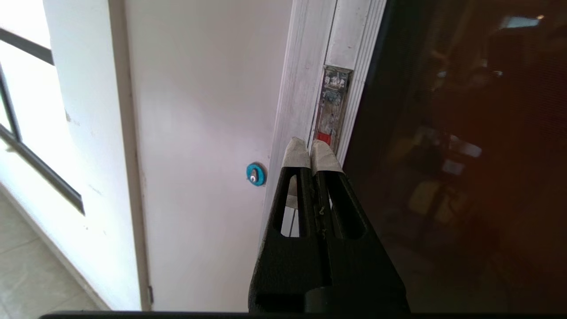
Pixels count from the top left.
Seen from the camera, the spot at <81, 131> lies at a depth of 98.5 cm.
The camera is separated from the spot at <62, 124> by 127.3 cm.
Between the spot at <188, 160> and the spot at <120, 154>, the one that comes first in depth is the spot at <188, 160>.
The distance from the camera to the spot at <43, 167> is 160.0 cm.
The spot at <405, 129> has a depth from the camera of 32.8 cm.
